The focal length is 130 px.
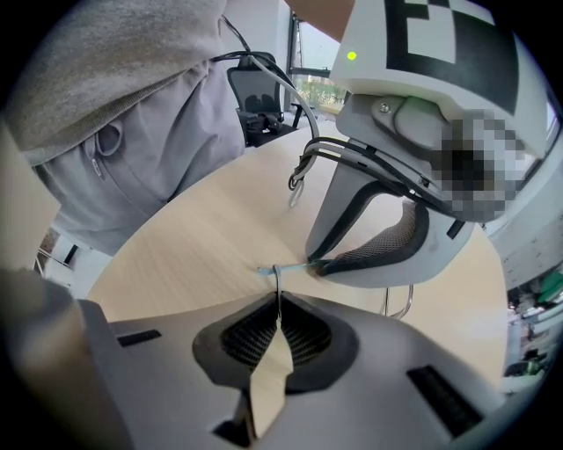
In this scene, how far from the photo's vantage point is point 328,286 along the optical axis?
0.129 meters

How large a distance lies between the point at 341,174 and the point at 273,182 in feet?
0.429

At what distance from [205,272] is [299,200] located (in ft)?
0.487

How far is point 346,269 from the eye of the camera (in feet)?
0.333

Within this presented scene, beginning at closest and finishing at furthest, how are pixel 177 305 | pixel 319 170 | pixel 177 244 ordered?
1. pixel 177 305
2. pixel 177 244
3. pixel 319 170

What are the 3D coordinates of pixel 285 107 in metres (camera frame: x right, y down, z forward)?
(0.069, -1.988, 1.747)

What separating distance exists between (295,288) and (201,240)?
0.119 m

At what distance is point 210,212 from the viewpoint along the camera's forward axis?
16.6cm

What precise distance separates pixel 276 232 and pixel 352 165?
0.348 feet

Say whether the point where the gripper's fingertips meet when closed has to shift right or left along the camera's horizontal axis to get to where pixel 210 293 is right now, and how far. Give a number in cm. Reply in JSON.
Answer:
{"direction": "left", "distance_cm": 6.4}

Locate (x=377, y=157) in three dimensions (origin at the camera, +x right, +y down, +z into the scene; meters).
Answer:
(0.061, -0.045, 0.068)

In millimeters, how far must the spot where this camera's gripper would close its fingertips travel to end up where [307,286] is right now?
40

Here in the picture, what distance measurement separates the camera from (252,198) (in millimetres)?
182

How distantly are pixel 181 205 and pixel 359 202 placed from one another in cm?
21.9

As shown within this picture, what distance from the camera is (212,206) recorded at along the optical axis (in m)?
0.171

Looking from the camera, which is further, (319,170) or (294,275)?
(319,170)

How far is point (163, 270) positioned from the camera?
0.405 feet

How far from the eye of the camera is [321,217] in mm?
107

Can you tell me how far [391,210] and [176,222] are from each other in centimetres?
33.7

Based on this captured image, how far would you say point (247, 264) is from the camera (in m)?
0.136

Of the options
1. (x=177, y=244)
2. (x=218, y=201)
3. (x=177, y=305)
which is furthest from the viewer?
(x=218, y=201)

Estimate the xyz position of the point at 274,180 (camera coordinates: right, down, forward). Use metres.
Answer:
(-0.011, -0.076, 0.203)

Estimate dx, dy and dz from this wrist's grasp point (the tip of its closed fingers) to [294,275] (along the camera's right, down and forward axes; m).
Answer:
(0.020, -0.005, 0.027)

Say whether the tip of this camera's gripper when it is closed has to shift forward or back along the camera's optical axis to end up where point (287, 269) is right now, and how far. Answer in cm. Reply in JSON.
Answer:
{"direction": "forward", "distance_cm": 3.0}

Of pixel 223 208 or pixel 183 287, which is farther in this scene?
pixel 223 208

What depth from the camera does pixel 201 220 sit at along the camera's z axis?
159 millimetres

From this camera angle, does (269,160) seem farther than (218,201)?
Yes
